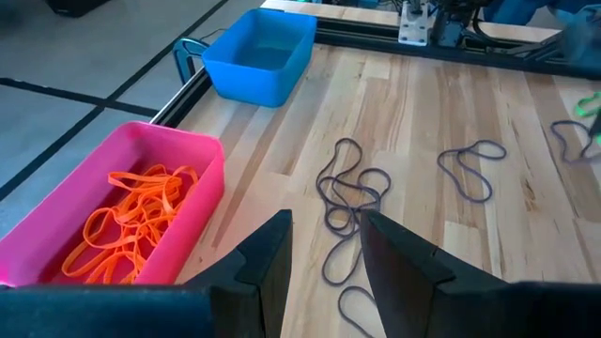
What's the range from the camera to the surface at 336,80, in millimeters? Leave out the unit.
501
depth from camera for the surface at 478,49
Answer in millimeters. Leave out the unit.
533
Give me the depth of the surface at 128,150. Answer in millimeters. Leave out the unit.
346
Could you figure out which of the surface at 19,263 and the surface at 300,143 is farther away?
surface at 300,143
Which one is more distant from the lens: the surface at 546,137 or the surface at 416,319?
surface at 546,137
